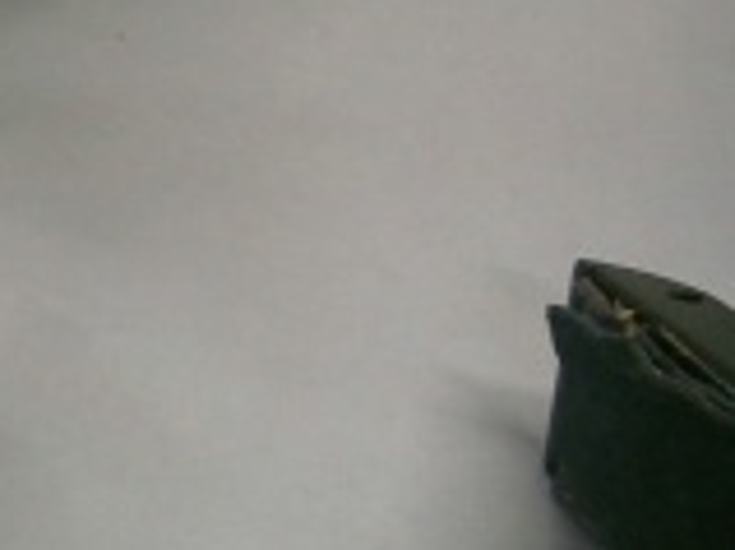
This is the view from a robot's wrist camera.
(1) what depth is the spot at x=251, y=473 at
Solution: 4.1in
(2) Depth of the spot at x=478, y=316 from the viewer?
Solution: 4.8in
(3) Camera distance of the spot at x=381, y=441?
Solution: 4.3in
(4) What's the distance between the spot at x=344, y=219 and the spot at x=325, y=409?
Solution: 1.0in
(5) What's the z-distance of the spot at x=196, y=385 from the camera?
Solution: 4.3in
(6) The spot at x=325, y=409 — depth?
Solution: 4.3in
